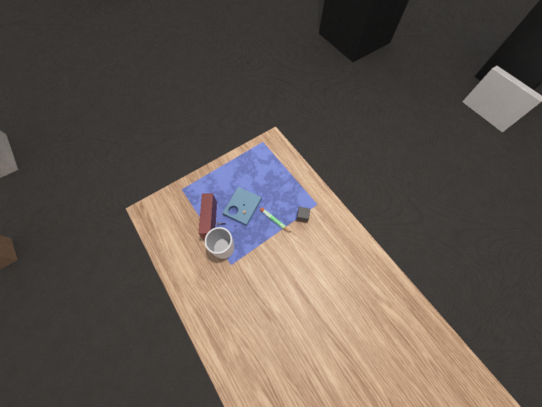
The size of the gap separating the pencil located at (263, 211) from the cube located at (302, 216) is 32 millimeters.
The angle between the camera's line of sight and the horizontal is 66°.
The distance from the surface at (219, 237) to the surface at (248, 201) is 123 millimeters.
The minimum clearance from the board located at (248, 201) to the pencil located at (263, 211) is 11 millimeters.
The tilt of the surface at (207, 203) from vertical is 89°.
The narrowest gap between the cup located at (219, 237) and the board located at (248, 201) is 51 millimeters.
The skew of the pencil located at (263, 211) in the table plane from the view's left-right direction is 40°.
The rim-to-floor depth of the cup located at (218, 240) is 71 millimeters.
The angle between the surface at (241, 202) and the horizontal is 1°.
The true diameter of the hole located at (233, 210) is 27 millimeters.
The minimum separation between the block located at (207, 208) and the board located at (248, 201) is 19 millimeters.
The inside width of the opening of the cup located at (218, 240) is 55 millimeters.
